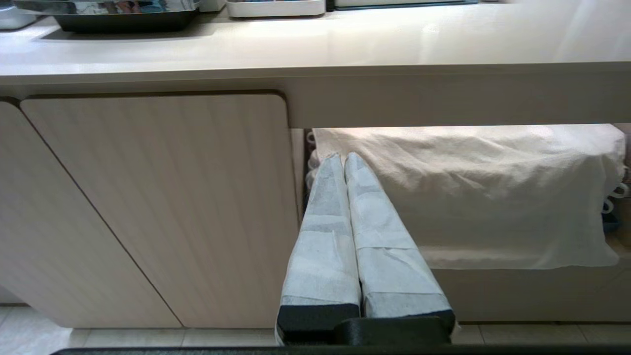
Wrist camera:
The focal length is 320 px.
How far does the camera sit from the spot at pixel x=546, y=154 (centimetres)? 76.2
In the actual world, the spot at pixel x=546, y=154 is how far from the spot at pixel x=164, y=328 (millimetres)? 1261
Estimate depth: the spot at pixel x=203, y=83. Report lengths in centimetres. 47.2
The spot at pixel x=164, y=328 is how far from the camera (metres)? 1.092
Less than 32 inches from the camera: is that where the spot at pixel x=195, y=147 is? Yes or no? yes
